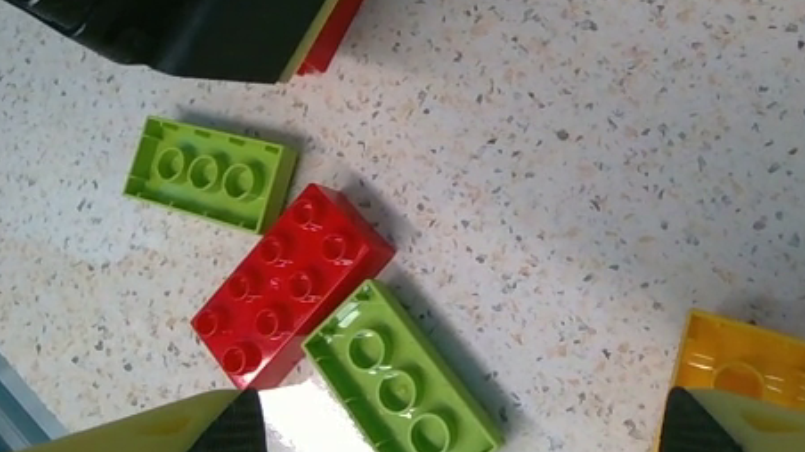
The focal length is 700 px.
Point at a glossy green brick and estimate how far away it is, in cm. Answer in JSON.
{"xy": [412, 408], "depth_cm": 20.6}
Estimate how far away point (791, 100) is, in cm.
19.8
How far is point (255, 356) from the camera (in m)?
0.219
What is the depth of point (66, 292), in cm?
27.5
